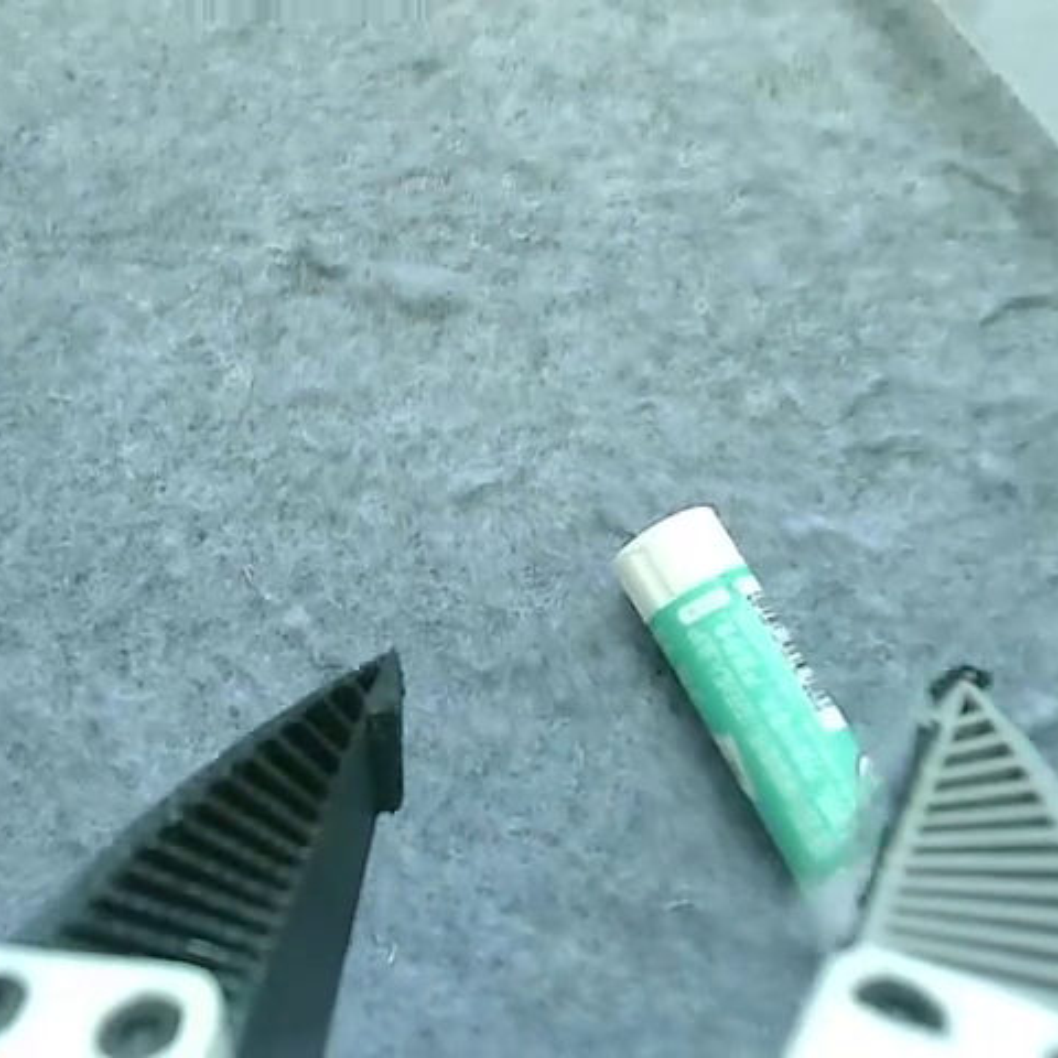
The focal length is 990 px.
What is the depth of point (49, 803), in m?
0.197
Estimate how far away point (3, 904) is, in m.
0.193
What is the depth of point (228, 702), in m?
0.195
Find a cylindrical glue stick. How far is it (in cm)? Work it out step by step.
Location: (750, 695)
Edge pixels: (657, 522), (852, 853)
Apparent size = sqrt((852 - 657)^2 + (853 - 522)^2) = 384 px
Physical size: about 5.9 cm
Distance = focal length * physical size / apparent size = 990 * 5.9 / 384 = 15.2 cm
